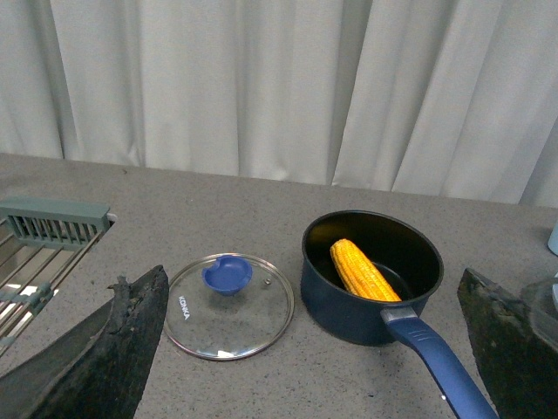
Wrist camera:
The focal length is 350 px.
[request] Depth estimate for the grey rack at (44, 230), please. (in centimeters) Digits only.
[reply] 63.3
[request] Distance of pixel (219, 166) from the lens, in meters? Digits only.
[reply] 0.732
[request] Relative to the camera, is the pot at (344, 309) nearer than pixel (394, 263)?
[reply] yes
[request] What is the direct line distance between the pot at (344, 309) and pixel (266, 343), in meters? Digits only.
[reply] 0.099
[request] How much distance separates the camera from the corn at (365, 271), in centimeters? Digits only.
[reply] 42.6
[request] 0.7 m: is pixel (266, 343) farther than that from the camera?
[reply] no
